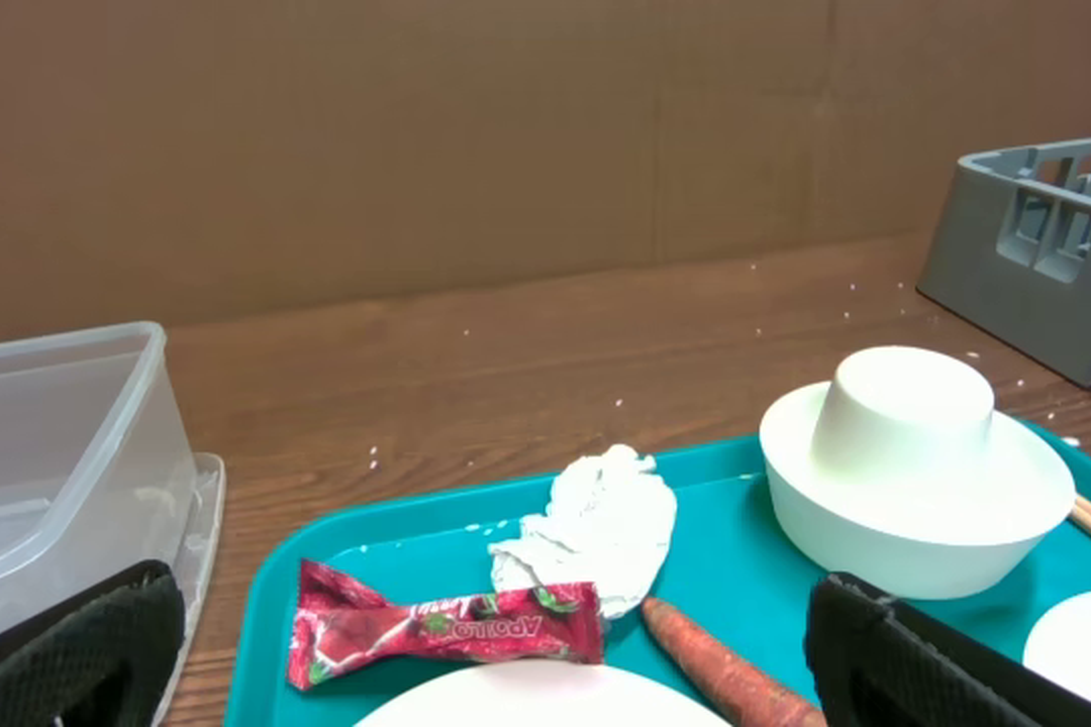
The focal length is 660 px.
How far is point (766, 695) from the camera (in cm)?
23.2
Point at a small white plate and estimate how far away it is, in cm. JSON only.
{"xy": [528, 693], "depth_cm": 24.6}
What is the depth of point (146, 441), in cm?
30.7
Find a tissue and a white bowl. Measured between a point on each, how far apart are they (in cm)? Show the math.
Tissue: pixel (597, 542), depth ≈ 28.3 cm
White bowl: pixel (920, 487), depth ≈ 26.1 cm
Difference in the image plane ≈ 13.0 cm
Depth difference = 28.3 - 26.1 = 2.2 cm
Straight-line distance = sqrt(difference in the image plane^2 + depth difference^2) = sqrt(13.0^2 + 2.2^2) = 13.2 cm
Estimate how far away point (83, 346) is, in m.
0.355
